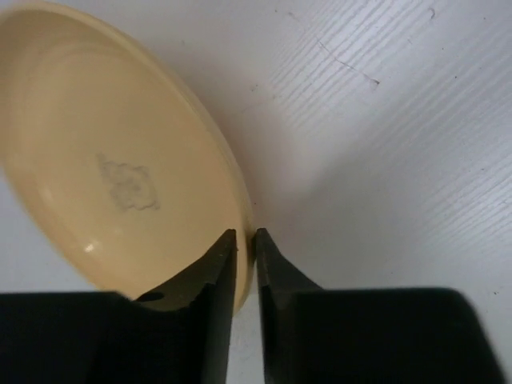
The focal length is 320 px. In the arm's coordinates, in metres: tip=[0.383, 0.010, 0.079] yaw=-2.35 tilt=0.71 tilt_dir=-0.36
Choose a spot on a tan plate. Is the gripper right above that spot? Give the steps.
Tan plate: at (118, 162)
Going straight down, the gripper lands at: (274, 208)
Offset right in the picture ≈ -0.090 m
Offset up in the picture ≈ 0.029 m
Picture right, in the arm's axes = (cos(yaw), sin(yaw)) = (cos(-2.35), sin(-2.35)) = (-0.703, -0.711)
Picture up, in the arm's axes = (-sin(yaw), cos(yaw)) = (0.711, -0.703)
Move = offset right × picture right + offset up × picture up = -0.090 × (-0.703, -0.711) + 0.029 × (0.711, -0.703) = (0.084, 0.044) m
Target = tip + move = (0.383, 0.010) + (0.084, 0.044) = (0.467, 0.054) m
Distance to move = √(0.084² + 0.044²) = 0.095 m
Lined up (within 0.02 m)? 0.095 ≥ 0.02, so no
